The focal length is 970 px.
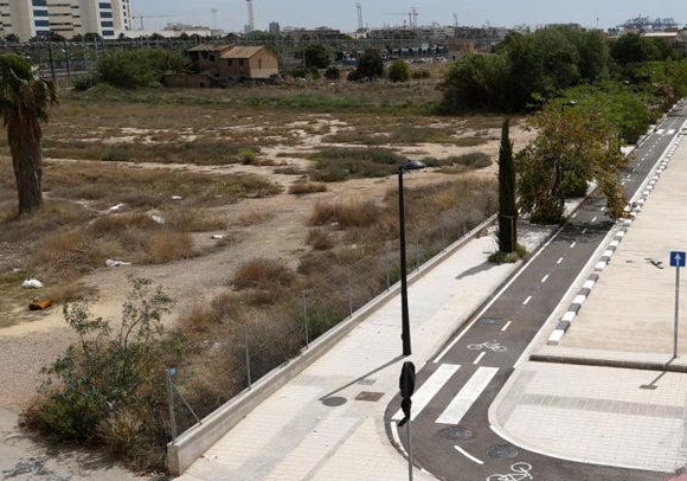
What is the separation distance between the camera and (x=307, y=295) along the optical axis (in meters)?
24.7

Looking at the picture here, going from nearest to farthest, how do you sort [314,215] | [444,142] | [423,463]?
[423,463] → [314,215] → [444,142]

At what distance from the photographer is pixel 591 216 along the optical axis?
39.0 metres

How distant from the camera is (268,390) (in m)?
19.4

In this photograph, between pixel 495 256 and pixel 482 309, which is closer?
pixel 482 309

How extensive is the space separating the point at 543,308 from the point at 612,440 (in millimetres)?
8875

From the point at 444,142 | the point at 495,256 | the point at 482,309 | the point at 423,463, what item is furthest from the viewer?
the point at 444,142

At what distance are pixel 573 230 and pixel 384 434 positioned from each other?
68.8ft

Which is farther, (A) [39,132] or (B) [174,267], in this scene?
(A) [39,132]

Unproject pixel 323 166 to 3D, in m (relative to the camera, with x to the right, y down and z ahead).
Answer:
(-1.05, -4.23, 56.78)

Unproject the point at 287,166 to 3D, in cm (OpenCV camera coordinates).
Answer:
(-323, -436, 5875)

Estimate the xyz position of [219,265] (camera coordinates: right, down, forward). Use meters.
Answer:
(-4.02, 0.86, 33.00)

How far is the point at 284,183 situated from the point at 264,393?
34.2 metres

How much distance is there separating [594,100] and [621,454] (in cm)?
3750

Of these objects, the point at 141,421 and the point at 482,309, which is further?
the point at 482,309

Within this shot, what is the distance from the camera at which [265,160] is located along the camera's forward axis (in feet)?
200

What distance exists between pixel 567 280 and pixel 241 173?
30.9 m

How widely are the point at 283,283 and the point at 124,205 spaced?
18244 mm

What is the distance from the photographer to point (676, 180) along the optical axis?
156 ft

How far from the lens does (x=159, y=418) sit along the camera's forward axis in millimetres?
17405

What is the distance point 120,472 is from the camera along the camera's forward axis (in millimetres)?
16442

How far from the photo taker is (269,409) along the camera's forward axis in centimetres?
1869

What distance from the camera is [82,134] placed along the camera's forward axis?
3193 inches
